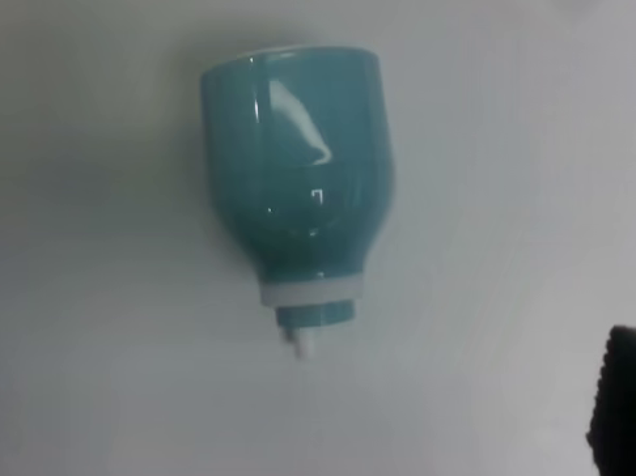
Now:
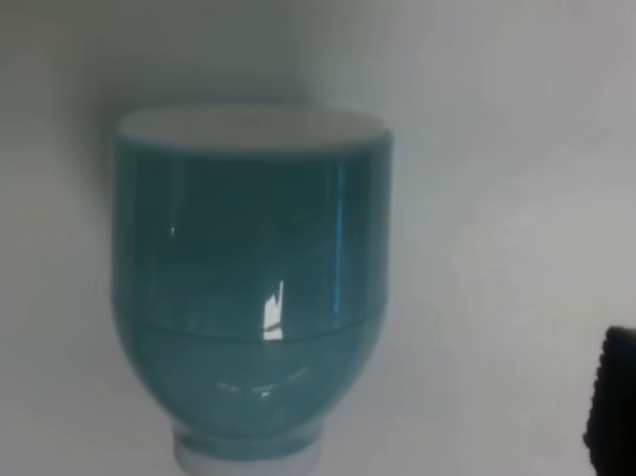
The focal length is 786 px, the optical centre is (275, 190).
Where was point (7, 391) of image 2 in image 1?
[134, 348]
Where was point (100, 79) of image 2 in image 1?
[187, 104]
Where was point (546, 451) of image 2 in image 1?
[558, 346]
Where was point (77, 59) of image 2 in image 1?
[172, 92]
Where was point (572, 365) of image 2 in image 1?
[562, 270]
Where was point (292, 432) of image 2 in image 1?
[338, 252]
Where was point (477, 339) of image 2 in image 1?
[484, 259]
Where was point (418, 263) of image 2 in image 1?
[428, 205]
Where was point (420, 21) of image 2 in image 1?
[399, 34]
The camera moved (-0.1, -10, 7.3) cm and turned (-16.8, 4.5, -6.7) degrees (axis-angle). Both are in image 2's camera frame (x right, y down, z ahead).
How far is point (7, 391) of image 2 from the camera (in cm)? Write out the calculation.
Match in image 1: (134, 348)
Lens distortion: small
Without the rotation = (134, 348) rotated by (16.8, -4.5, 6.7) degrees = (67, 95)
Parallax in y = 95 - 391 = -296 px
Pixels from centre = 95 - 190 = -95 px
Depth = (focal length * move down - pixels from centre * move ahead) / parallax = (786 * (-10) - (-95) * 7.3) / (-296) = (-7860 - (-693.5)) / (-296) = -7166.5 / (-296) = 24.2 cm
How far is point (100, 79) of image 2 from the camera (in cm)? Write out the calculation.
Match in image 1: (187, 104)
Lens distortion: small
Without the rotation = (187, 104) rotated by (16.8, -4.5, 6.7) degrees = (140, -162)
Parallax in y = -162 - 79 = -241 px
Pixels from centre = -162 - 190 = -352 px
Depth = (focal length * move down - pixels from centre * move ahead) / parallax = (786 * (-10) - (-352) * 7.3) / (-241) = (-7860 - (-2569.6)) / (-241) = -5290.4 / (-241) = 22.0 cm
